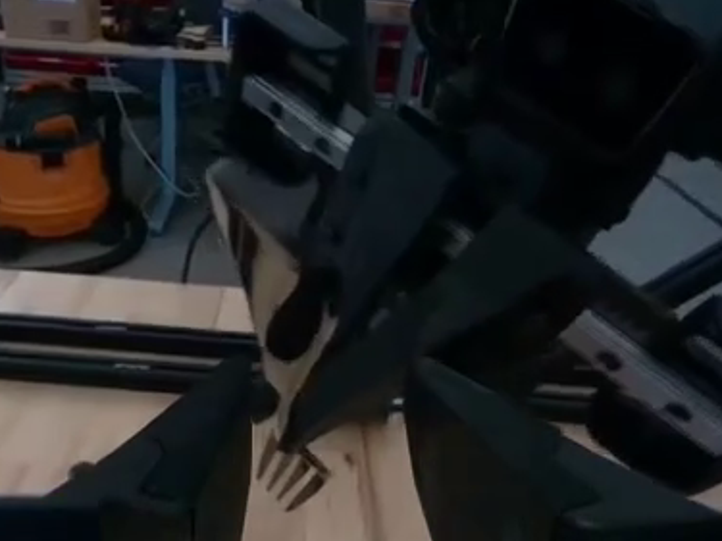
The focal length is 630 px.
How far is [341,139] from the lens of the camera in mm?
192

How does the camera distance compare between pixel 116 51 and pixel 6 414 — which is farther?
pixel 116 51

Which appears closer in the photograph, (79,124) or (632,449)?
(632,449)

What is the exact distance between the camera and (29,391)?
495mm

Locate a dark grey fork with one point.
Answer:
(287, 470)

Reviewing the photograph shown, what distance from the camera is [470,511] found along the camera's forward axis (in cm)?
8.2

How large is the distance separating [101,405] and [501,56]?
44.7cm

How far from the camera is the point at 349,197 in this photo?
174 mm

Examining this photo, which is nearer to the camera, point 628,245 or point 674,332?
point 674,332

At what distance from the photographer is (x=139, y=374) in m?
0.517

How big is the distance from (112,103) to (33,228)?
73.2 centimetres

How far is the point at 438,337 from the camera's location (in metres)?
0.147

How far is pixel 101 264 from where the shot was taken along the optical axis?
2285mm

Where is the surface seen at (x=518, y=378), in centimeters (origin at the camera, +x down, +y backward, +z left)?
(2.9, -17.4, -4.2)

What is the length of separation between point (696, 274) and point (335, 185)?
0.419 m

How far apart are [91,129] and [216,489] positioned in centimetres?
260.2

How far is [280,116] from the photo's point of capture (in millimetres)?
198

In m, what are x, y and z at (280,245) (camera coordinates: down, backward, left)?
(-0.008, -0.193, 0.026)
